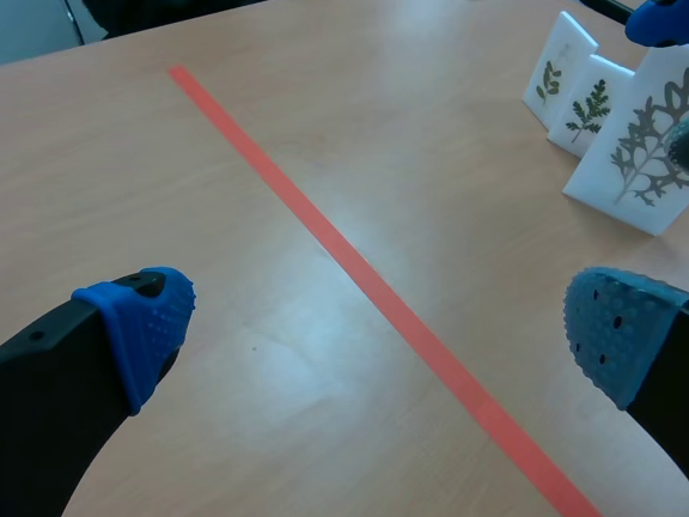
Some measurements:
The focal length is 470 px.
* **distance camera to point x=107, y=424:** 87 millimetres.
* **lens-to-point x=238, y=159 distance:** 426 millimetres.
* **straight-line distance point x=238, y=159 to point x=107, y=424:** 363 millimetres.
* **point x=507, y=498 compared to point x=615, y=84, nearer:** Point x=507, y=498.
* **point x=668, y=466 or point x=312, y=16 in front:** Point x=668, y=466.
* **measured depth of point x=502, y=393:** 307 millimetres.
